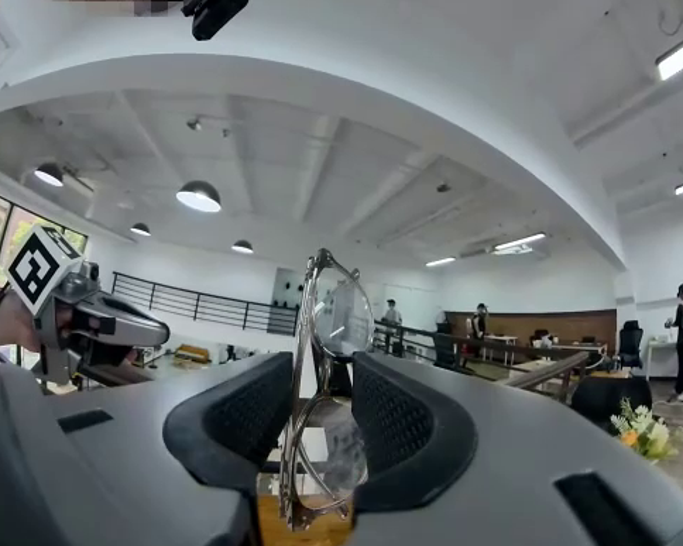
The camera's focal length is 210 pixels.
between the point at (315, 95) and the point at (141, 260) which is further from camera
The point at (141, 260)
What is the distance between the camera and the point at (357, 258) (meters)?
7.39 m
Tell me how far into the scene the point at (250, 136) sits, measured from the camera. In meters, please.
2.95 m
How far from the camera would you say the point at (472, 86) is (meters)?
0.99 m
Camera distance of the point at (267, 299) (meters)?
6.58 m
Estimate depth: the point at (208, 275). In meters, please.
5.93 m
